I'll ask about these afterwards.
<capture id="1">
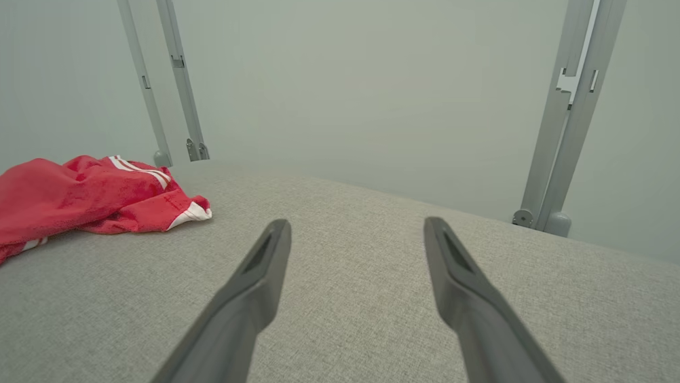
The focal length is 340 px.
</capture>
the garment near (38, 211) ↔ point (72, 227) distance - 39 mm
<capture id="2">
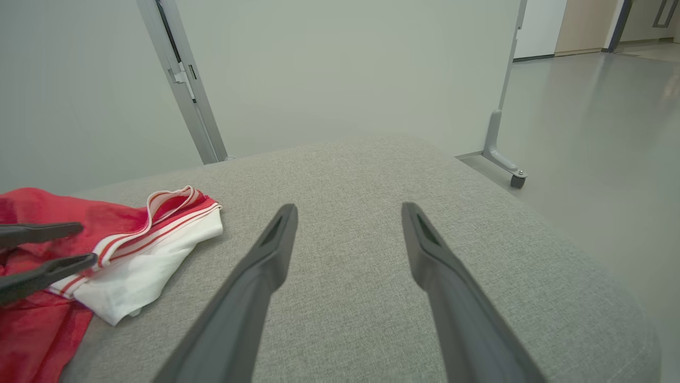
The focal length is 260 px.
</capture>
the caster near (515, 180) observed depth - 936 mm
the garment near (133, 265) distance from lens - 221 mm
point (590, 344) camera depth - 177 mm
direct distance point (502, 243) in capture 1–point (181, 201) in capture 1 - 348 mm
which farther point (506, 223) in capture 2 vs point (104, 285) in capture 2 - point (506, 223) in capture 2
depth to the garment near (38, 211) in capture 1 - 359 mm
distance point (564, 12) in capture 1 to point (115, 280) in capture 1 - 692 mm
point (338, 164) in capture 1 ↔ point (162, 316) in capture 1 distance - 637 mm
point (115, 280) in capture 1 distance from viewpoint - 301 mm
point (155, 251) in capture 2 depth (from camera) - 241 mm
